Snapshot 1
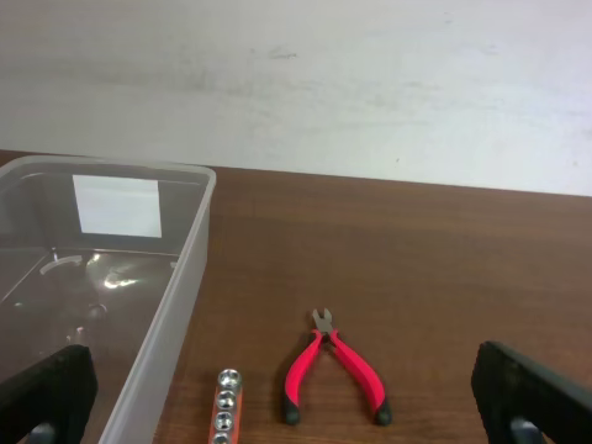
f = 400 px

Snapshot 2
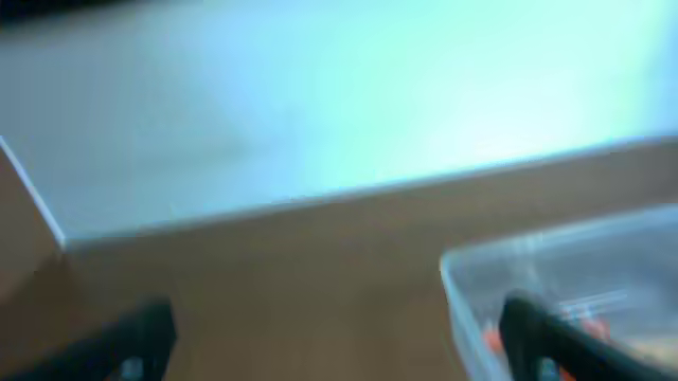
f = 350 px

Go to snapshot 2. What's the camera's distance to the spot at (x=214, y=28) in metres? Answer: 0.542
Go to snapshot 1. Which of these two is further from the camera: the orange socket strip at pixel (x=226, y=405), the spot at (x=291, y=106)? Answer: spot at (x=291, y=106)
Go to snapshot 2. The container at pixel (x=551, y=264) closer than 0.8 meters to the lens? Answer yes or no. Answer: Yes
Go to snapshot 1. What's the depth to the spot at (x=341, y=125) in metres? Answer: 0.591
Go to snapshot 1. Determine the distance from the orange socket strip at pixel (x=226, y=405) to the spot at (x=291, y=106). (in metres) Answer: 0.433
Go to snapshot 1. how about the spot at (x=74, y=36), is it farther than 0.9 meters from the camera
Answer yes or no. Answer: No
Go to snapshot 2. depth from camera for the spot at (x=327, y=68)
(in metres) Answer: 0.579
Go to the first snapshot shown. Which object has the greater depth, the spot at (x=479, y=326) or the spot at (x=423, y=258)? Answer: spot at (x=423, y=258)
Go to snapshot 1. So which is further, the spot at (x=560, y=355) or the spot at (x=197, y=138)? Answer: spot at (x=197, y=138)
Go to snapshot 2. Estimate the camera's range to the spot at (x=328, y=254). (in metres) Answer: 0.515
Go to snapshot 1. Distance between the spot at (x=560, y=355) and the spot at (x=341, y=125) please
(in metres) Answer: 0.392
